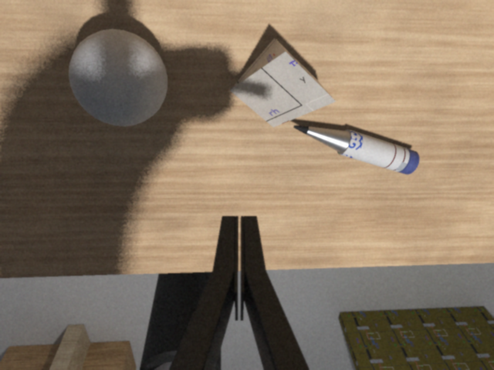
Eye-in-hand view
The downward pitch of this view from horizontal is 57 degrees.
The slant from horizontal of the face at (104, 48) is 50 degrees.
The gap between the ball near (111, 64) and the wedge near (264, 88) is 0.044 m.
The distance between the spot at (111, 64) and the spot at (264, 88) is 0.090 m.
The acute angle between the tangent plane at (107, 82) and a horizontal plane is 11 degrees.
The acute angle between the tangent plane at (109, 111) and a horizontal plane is 24 degrees.
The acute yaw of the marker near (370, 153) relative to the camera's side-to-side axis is 19 degrees.
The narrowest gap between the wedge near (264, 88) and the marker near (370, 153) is 0.007 m.
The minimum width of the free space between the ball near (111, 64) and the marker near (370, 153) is 0.089 m.
